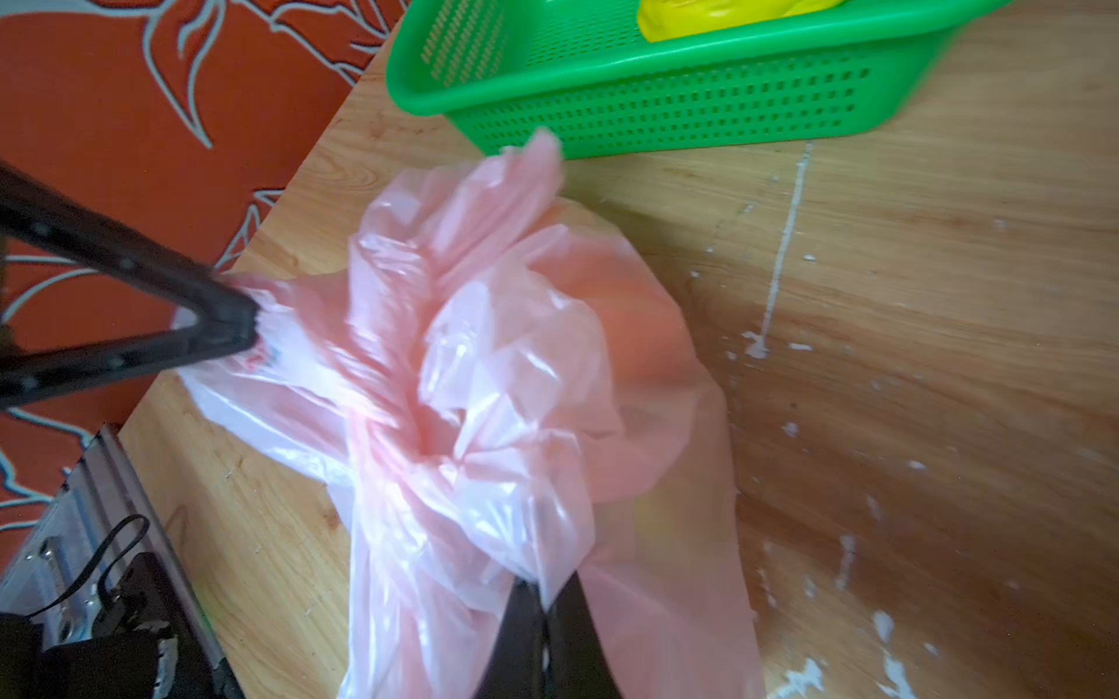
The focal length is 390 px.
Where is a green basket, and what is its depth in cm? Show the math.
Location: (503, 85)
Endpoints: (387, 78), (919, 78)
Size in pixels = 919 − 387 = 532 px
Real size ≈ 32.5 cm
Distance = focal length × real size ÷ size in pixels = 390 × 32.5 ÷ 532 = 23.8 cm
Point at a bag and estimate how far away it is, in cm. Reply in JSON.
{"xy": [522, 452], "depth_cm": 8.7}
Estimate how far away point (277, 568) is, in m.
0.294
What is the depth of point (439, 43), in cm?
32.8
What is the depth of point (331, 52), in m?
0.534
